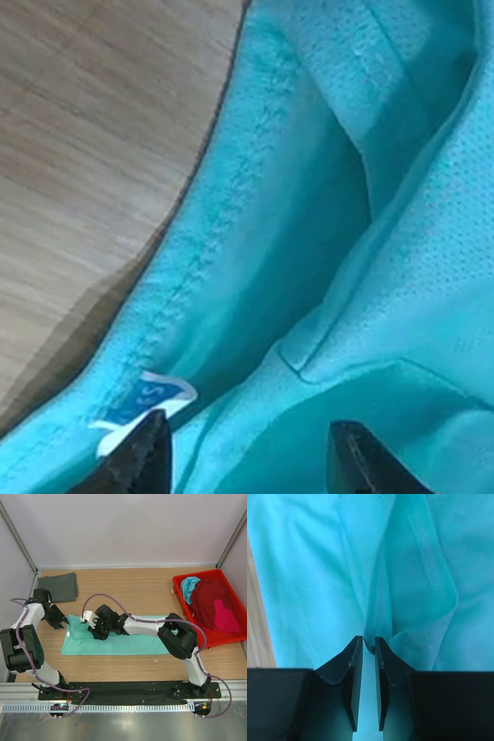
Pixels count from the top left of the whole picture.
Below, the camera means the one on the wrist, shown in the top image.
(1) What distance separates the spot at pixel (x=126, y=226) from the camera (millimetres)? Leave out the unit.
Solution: 176
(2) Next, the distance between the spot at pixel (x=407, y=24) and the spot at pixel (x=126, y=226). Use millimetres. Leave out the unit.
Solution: 68
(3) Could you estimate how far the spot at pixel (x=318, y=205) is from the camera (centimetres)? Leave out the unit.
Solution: 18.5
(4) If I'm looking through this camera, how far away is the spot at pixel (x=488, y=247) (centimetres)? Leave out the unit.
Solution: 15.5
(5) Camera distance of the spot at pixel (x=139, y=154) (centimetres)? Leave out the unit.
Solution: 16.8
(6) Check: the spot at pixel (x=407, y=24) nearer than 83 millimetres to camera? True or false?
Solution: False.
